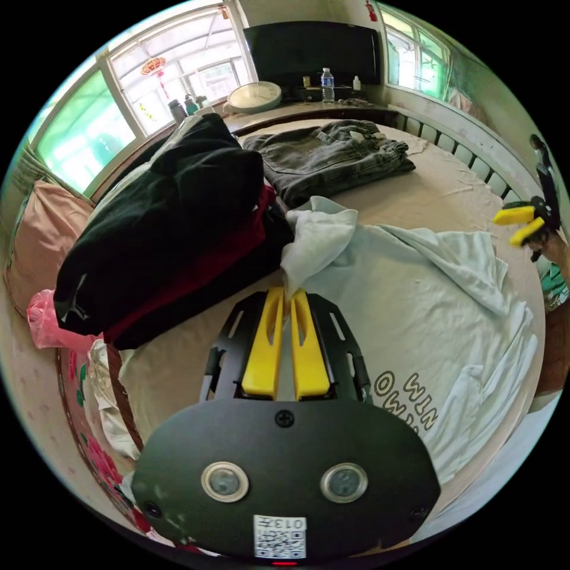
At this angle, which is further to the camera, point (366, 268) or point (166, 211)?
point (366, 268)

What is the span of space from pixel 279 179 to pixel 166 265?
9.05 inches

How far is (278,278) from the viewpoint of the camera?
0.780 ft

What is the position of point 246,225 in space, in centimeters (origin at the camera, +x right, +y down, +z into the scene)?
(-4.3, -6.9, 16.8)

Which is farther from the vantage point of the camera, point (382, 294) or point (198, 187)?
point (382, 294)

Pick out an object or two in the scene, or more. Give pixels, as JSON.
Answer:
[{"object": "beige bed sheet", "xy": [439, 189]}]

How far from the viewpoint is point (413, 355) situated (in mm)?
169

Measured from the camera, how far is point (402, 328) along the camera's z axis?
18.5 cm

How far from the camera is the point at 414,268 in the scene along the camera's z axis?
212mm

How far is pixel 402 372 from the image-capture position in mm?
164

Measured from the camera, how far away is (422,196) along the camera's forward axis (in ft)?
0.88

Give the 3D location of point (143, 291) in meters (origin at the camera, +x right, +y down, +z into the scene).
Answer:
(-0.174, 0.002, 0.159)

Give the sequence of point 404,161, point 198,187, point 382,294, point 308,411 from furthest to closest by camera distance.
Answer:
point 404,161
point 382,294
point 198,187
point 308,411

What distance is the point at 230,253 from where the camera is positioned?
0.602 feet

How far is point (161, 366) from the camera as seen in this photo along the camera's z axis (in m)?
0.21

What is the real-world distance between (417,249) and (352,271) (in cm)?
11.8

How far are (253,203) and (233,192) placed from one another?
0.03 meters

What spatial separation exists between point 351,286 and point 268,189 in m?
0.17
